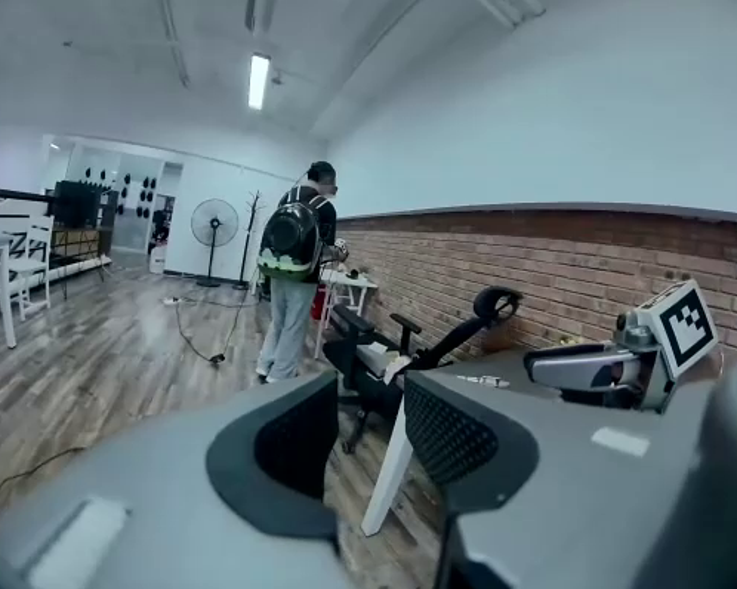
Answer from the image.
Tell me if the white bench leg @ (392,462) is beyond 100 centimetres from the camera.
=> nope
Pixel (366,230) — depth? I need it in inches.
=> about 90.9 inches
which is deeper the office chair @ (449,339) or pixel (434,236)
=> pixel (434,236)
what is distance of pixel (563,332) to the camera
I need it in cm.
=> about 79.5 centimetres
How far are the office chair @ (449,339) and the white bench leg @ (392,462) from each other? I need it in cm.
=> about 43.8 centimetres
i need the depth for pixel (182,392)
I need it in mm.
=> about 1068 millimetres
